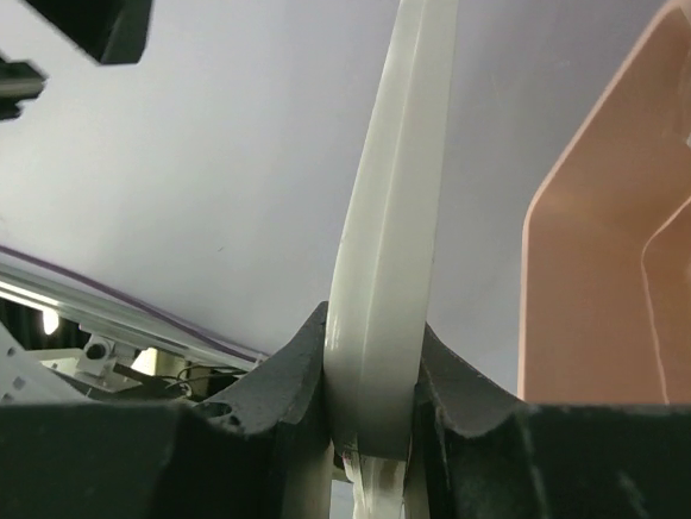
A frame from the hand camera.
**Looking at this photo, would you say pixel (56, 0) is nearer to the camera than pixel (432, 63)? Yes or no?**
No

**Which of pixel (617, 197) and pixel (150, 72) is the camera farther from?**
Pixel (150, 72)

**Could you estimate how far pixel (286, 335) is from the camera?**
73 cm

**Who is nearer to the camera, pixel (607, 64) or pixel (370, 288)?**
Pixel (370, 288)

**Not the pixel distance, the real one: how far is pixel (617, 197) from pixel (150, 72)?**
46 cm

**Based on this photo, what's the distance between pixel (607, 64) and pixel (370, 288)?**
45 cm

